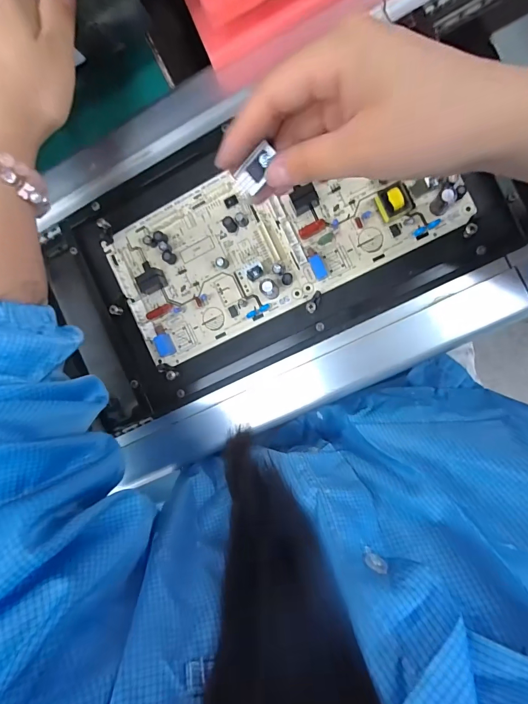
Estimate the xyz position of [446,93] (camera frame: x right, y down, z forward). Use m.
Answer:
(0.073, -0.103, 0.142)

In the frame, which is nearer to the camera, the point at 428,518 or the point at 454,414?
the point at 428,518

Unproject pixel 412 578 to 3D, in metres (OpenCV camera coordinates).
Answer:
(0.068, 0.103, 0.162)

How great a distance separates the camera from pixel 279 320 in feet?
0.999

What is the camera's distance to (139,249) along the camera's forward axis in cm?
31.9

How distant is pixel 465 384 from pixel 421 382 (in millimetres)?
70

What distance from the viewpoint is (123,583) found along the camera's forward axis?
0.666ft

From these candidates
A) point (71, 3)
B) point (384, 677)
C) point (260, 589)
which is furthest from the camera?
point (71, 3)

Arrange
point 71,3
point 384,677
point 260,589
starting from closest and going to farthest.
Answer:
point 384,677 → point 260,589 → point 71,3

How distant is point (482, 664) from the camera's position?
0.137m

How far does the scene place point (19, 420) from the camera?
7.20 inches

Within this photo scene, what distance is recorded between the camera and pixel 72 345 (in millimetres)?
218

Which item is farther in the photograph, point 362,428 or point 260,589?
point 362,428

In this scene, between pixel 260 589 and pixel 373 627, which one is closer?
pixel 373 627

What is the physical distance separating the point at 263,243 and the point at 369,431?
0.175m

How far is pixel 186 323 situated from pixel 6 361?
145 mm

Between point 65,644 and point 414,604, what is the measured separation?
154mm

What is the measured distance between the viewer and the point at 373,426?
0.275 m

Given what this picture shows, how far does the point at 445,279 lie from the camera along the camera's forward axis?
0.273 metres

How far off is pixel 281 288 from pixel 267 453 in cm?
13.4

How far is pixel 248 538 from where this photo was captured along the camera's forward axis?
215 millimetres

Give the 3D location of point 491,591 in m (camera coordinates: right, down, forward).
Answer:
(0.107, 0.113, 0.167)

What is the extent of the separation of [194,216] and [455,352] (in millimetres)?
376
